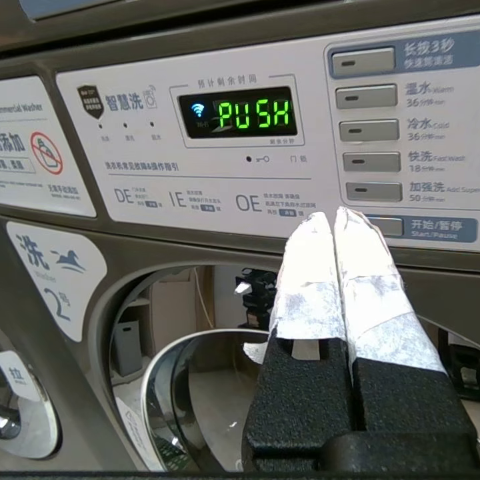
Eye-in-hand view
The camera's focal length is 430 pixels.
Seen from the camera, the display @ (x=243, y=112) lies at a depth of 247 mm.
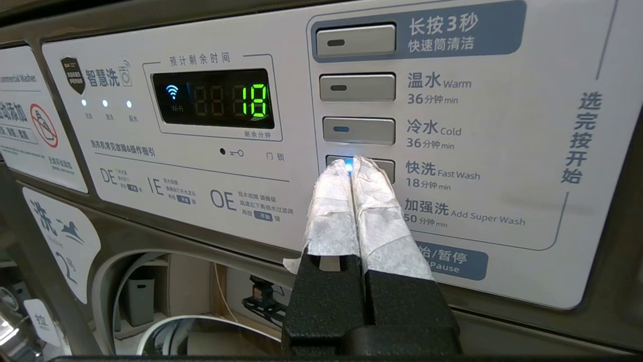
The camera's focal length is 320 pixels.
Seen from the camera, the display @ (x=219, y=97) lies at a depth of 158 mm.
